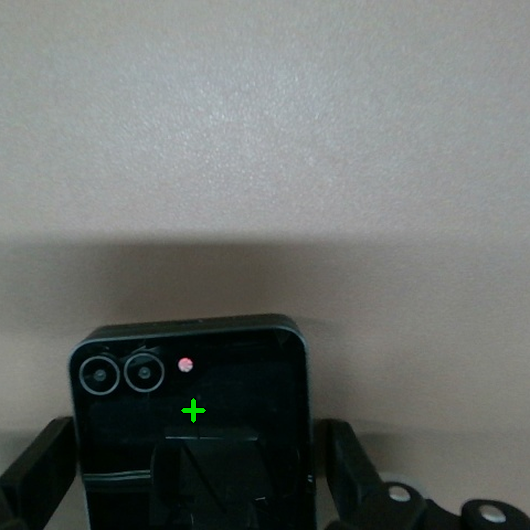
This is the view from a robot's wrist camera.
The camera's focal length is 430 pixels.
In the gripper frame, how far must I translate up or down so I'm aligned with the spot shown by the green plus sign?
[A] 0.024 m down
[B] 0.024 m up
[B]
